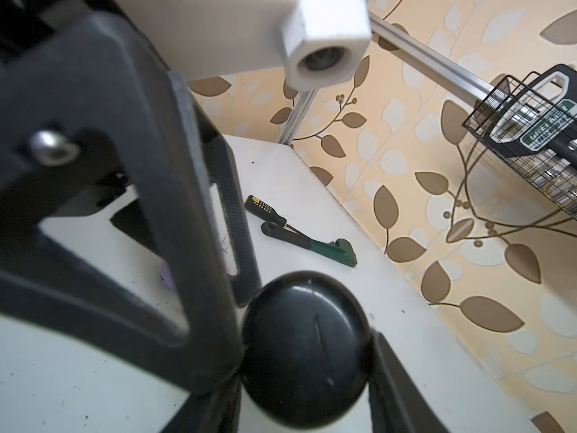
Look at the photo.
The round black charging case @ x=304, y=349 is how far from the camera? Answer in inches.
3.3 in
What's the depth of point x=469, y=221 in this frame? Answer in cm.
55.0 cm
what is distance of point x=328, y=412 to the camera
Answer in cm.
8.0 cm
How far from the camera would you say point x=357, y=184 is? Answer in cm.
73.6 cm
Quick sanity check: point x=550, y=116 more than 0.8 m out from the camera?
No
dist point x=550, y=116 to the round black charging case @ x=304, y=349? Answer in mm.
510 mm
